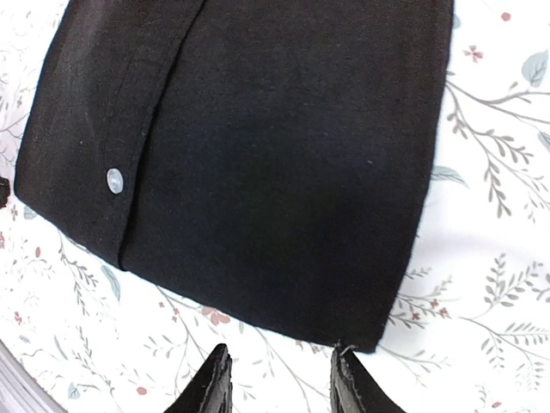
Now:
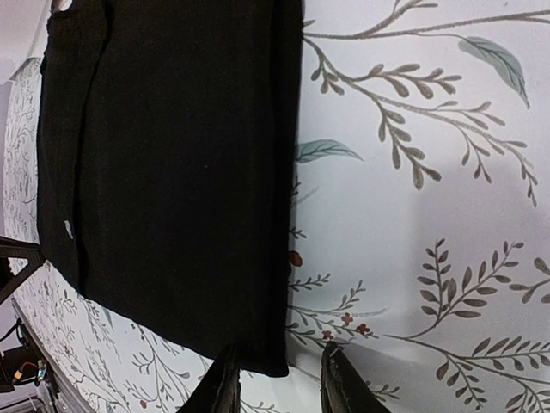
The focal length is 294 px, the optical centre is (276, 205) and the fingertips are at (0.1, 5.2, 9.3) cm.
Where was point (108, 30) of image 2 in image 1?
out of view
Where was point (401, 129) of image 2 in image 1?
[497, 177]
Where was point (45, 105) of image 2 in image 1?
[95, 19]
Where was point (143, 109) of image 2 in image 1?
[292, 77]
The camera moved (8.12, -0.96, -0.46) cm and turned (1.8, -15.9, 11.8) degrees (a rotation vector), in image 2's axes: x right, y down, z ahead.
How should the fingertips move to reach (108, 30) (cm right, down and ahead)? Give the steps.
Same point in image 1: out of view, so can't triangulate
Estimated depth ≈ 13.2 cm
Right of the camera ≈ -9.9 cm
Down from the camera ≈ -10.3 cm
Offset = (right, down, depth) - fingertips = (-9.9, -10.3, 13.2) - (0.1, 5.2, 9.3) = (-10.0, -15.5, 3.9) cm
Would the fingertips close on that exact spot? no
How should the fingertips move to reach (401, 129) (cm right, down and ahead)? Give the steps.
Same point in image 1: (497, 177)
Lens distortion: too large to triangulate
Estimated depth ≈ 7.9 cm
Right of the camera ≈ 3.7 cm
Down from the camera ≈ -2.2 cm
Offset = (right, down, depth) - fingertips = (3.7, -2.2, 7.9) - (0.1, 5.2, 9.3) = (3.6, -7.4, -1.4) cm
Would the fingertips close on that exact spot? no
